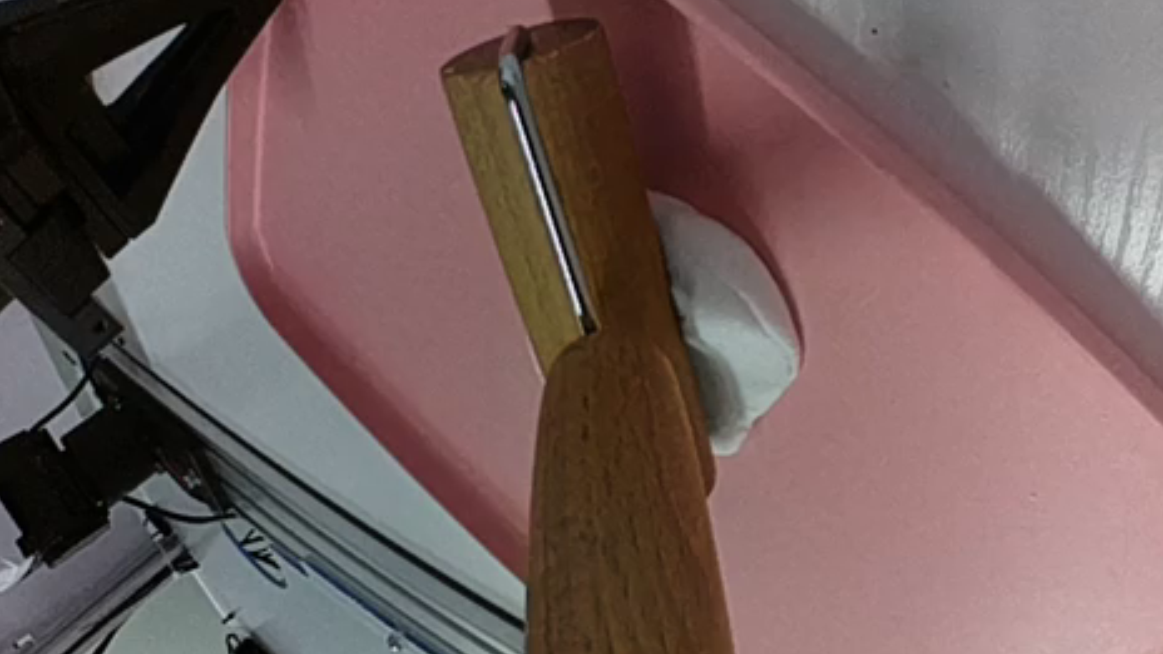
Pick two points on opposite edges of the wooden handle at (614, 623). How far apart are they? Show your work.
Physical size ≈ 2.4 cm
Endpoints: (527, 632), (724, 612)
Size in pixels = √((724 - 527)² + (632 - 612)²) = 198 px
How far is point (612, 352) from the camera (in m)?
0.137
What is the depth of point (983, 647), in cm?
19.9
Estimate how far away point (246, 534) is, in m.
0.544
